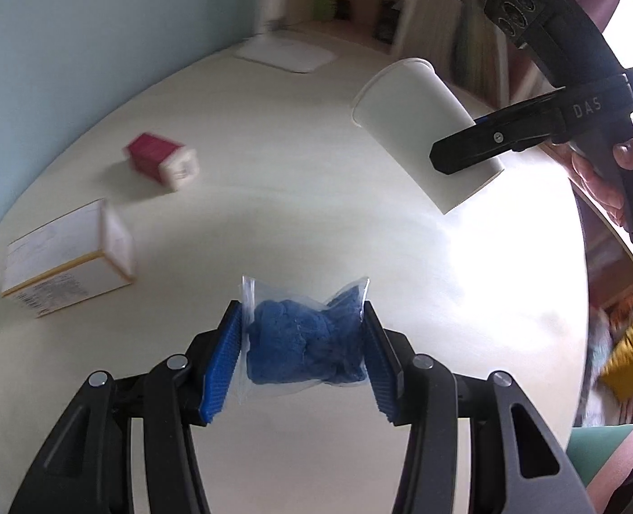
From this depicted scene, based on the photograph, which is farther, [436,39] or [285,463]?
[436,39]

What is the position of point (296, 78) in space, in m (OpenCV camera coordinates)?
(-0.022, -0.227, 0.299)

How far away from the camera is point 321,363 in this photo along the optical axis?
100 millimetres

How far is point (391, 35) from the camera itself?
18.29 inches

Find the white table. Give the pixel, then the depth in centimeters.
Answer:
(299, 179), 21.5 centimeters

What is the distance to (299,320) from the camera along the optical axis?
0.11 metres

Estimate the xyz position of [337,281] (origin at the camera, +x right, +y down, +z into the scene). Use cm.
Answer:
(1.4, 1.6, 18.0)

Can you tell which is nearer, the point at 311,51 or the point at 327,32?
the point at 311,51

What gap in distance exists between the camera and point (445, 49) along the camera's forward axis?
1.285 ft

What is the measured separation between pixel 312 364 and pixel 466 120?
0.475 feet

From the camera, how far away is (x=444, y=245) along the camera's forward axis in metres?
0.21

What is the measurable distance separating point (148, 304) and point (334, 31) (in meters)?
0.60

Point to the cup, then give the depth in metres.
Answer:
(416, 120), 0.138 metres

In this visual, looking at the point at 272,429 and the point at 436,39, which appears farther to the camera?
the point at 436,39

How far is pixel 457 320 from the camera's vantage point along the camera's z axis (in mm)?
183

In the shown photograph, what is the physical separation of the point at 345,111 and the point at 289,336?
26.2 cm

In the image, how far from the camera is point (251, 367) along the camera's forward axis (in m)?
0.10

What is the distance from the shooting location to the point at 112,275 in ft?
0.48

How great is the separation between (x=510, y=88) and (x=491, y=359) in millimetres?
520
